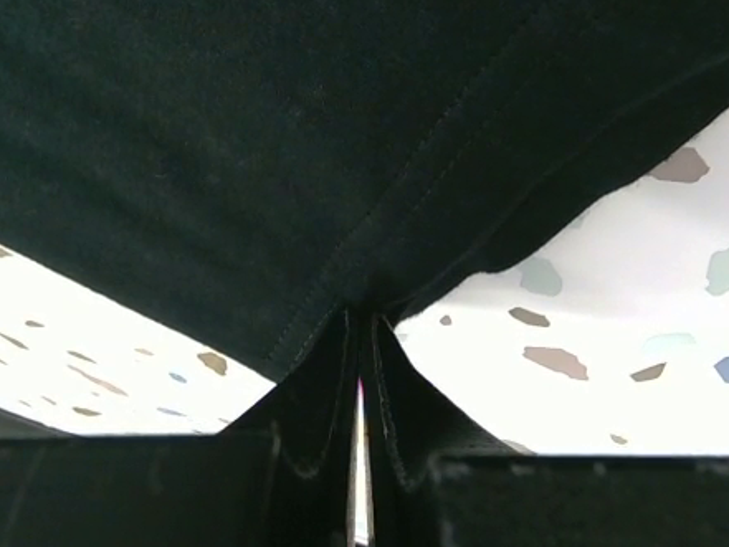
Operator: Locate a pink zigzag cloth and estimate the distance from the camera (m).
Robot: I can't spot any pink zigzag cloth.
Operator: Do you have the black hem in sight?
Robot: Yes
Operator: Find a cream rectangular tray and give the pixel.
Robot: I don't see the cream rectangular tray anywhere in the frame.
